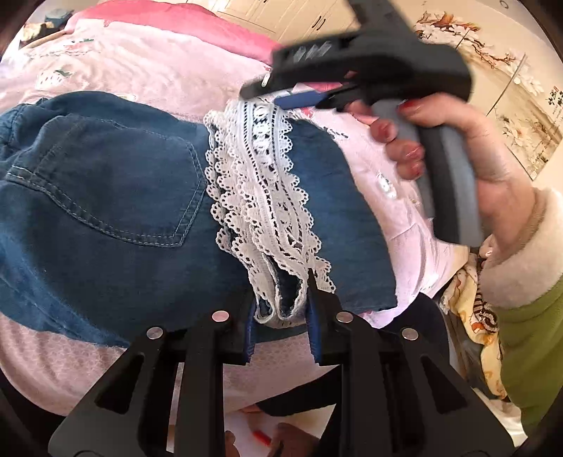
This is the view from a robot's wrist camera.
(1) Does the blue denim pants at column 105, row 197 appear closer to the camera than the pink strawberry-print bed cover at column 158, row 70 in this picture? (Y/N)
Solution: Y
(2) Distance from camera: which is greater, the point at column 99, row 176 or the point at column 223, row 180?
Solution: The point at column 223, row 180
(3) From the camera, how far is the point at column 310, row 48, in inches?
Solution: 3.6 inches
(4) What is the depth value of the point at column 249, row 238, in inches?
Solution: 4.7 inches
(5) Any idea how far the pink strawberry-print bed cover at column 158, row 70 is from the blue denim pants at column 105, row 197, in inches?
Solution: 12.1 inches
